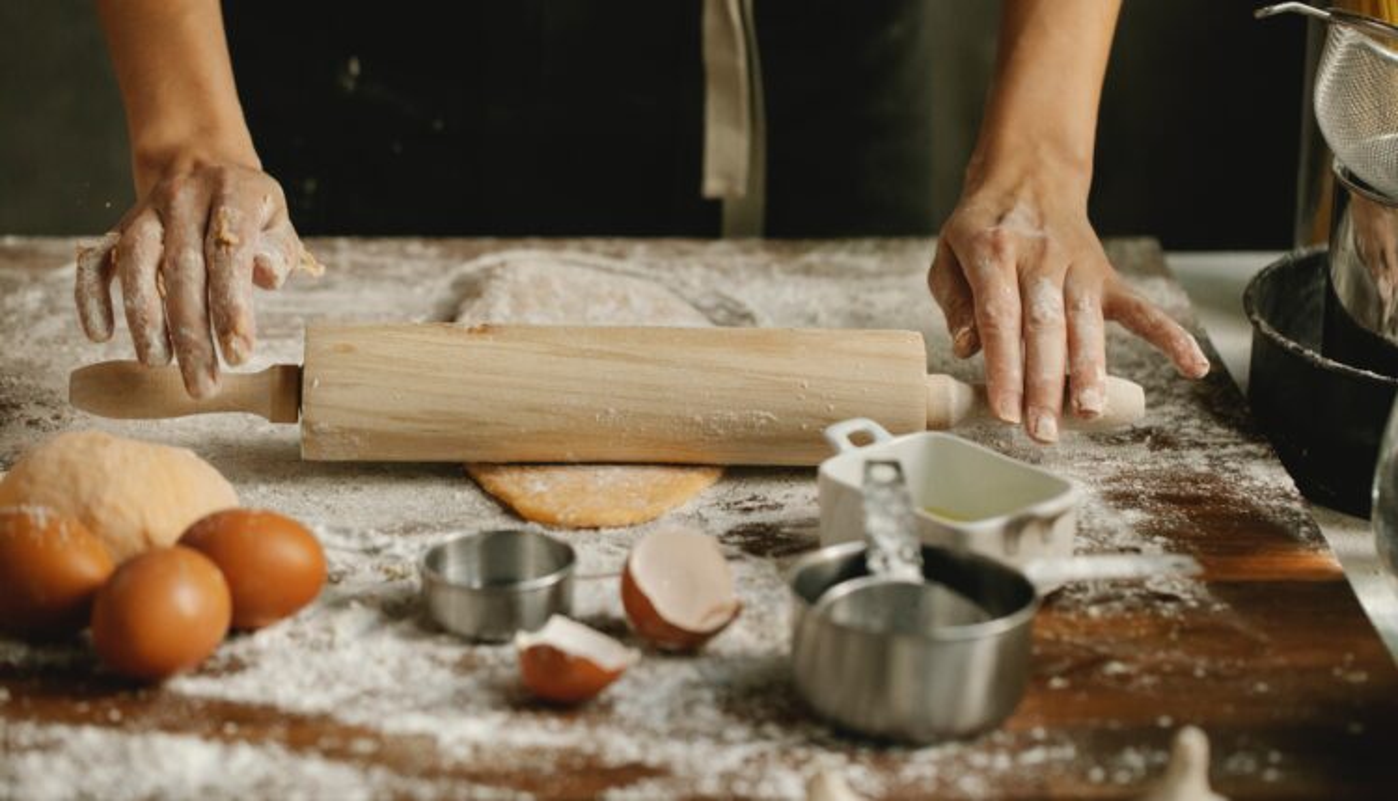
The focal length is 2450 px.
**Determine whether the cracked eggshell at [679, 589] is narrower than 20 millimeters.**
no

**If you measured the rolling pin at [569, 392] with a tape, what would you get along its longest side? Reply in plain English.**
Roughly 457 millimeters at its longest.

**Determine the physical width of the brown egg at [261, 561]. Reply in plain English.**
My estimate is 45 millimeters.

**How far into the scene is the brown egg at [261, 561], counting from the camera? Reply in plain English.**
The camera is 894 millimeters from the brown egg at [261, 561].

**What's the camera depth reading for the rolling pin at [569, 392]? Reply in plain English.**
1048 millimeters or so.

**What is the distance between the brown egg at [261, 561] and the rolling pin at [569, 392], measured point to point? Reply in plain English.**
Roughly 196 millimeters.

